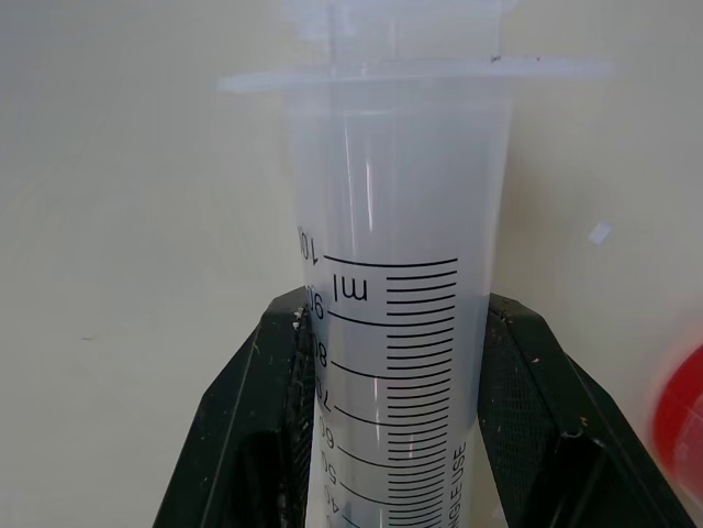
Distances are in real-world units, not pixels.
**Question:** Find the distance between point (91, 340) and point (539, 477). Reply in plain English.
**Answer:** Point (539, 477) lies at a distance from point (91, 340) of about 0.110 m.

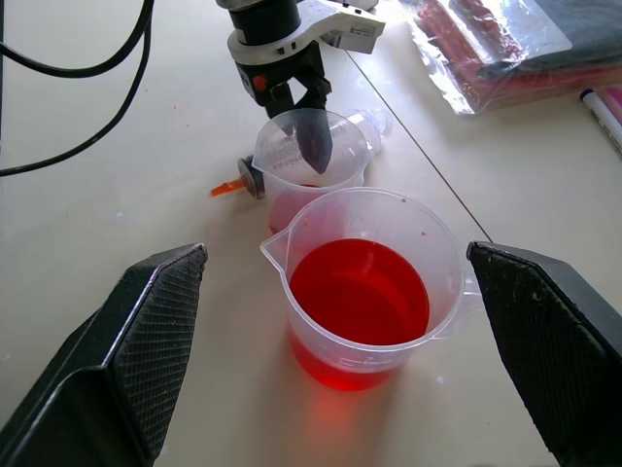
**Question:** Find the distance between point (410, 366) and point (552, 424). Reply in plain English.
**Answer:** Point (552, 424) lies at a distance from point (410, 366) of about 0.217 m.

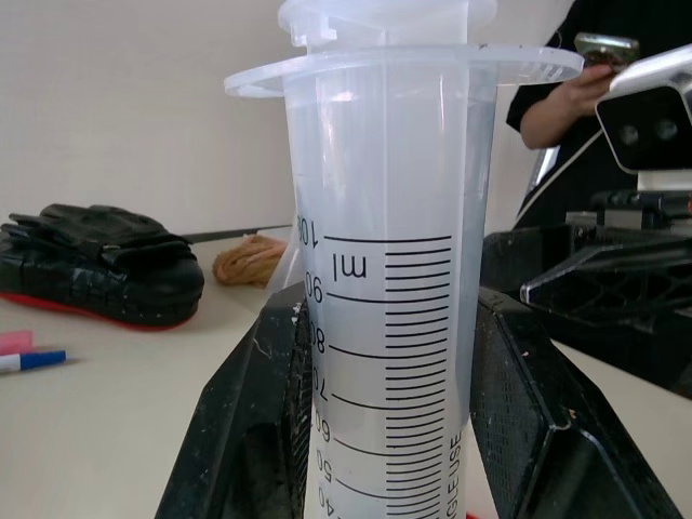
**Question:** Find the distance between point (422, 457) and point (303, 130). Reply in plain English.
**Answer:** Point (303, 130) lies at a distance from point (422, 457) of about 0.066 m.

